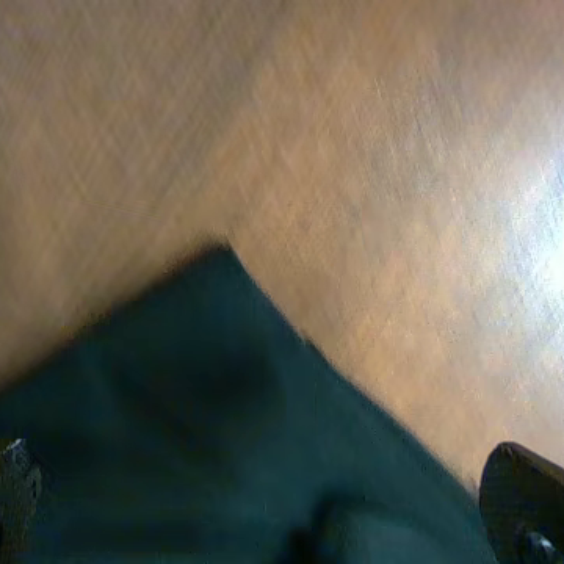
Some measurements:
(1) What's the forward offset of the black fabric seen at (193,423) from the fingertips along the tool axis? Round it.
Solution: 3 inches
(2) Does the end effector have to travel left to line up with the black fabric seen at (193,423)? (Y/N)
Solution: Y
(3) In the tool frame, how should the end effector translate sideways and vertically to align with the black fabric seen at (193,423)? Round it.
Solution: left by 1 inch and down by 2 inches
